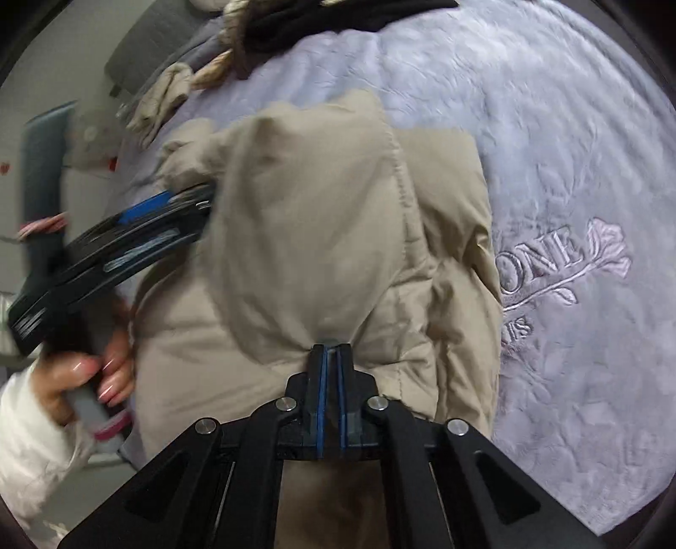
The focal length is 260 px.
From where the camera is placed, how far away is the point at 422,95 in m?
0.169

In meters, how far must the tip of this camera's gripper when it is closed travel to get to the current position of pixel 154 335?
0.113

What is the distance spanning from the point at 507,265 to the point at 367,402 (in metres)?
0.124

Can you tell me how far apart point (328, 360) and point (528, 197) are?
16.1 centimetres

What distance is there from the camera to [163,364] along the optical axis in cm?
12.6

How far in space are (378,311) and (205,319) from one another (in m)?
0.087

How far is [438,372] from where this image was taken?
0.373 feet

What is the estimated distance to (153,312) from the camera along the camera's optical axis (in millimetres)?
133

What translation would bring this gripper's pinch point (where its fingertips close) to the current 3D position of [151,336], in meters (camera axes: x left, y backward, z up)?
(0.116, -0.003, 0.007)

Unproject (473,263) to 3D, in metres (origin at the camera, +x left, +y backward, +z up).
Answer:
(-0.070, -0.119, 0.014)

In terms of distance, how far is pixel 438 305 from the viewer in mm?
120

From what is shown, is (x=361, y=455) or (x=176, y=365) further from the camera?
(x=176, y=365)

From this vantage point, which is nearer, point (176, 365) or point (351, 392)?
point (351, 392)

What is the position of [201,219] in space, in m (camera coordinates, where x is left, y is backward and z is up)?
(0.074, -0.128, 0.039)

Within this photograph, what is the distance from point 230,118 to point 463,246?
33.9cm

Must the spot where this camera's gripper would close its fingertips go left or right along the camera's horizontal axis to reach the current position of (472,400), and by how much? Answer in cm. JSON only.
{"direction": "right", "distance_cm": 6.2}

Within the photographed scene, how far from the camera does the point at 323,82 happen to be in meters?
0.214

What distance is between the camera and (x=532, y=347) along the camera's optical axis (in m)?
0.119

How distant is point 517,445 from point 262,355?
15.6cm

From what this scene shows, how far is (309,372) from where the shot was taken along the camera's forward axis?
0.095 meters

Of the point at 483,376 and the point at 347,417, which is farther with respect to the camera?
the point at 483,376

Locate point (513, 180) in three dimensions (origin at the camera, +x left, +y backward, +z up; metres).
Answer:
(-0.121, -0.137, 0.074)

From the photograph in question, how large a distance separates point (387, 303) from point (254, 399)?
3.11 inches

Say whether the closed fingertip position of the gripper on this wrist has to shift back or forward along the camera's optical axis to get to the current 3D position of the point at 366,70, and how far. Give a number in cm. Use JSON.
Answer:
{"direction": "forward", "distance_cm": 6.8}

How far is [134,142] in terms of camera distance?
70.0 centimetres
